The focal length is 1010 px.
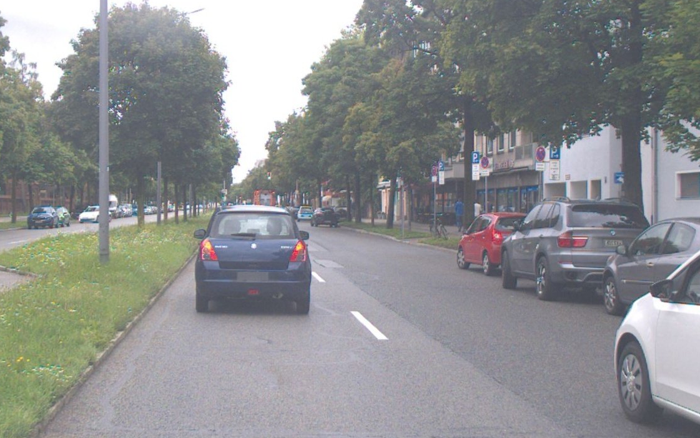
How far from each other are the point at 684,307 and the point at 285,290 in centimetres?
729

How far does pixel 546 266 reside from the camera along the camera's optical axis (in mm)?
18134

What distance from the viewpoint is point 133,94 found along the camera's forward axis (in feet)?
119

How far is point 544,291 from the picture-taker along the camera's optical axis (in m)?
18.1

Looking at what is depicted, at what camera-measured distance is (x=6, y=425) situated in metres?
5.73

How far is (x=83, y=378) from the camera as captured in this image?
8061 mm

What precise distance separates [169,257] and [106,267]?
472cm

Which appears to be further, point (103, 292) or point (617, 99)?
point (617, 99)

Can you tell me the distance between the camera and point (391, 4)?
3594cm

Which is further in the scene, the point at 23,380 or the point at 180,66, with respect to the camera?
the point at 180,66

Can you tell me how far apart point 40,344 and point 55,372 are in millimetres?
1104

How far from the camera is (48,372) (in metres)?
7.24

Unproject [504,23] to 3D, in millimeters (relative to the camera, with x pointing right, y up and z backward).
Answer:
(3833, 4657, -25511)

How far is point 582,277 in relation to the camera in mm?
17397

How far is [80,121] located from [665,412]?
33181 mm

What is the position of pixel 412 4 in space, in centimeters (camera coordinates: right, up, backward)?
(233, 766, -3799)

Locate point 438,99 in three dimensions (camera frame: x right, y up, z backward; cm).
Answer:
(335, 437, -3895)

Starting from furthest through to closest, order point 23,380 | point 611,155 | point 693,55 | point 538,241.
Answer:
1. point 611,155
2. point 538,241
3. point 693,55
4. point 23,380

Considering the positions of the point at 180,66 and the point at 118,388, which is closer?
the point at 118,388

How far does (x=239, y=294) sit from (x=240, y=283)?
5.8 inches

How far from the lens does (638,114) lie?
2147 centimetres

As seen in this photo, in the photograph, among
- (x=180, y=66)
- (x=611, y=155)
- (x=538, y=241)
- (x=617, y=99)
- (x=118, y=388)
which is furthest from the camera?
(x=611, y=155)

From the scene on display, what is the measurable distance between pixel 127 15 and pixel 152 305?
26.1 m
